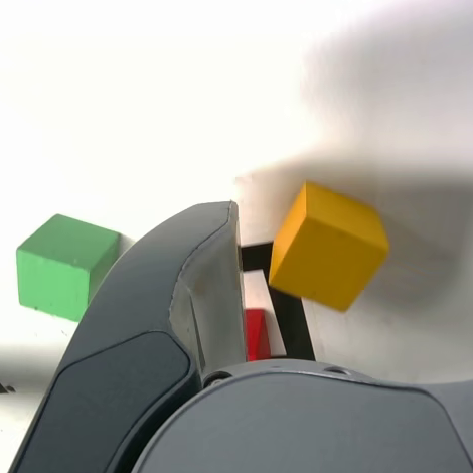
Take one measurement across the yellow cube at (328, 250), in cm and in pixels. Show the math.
True size ≈ 5.5 cm
Endpoints: (308, 299), (351, 198)
Size in pixels = √((351 - 308)² + (299 - 198)²) = 110 px
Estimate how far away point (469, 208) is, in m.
0.19
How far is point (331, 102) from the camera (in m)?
0.18
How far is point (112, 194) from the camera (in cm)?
21.9
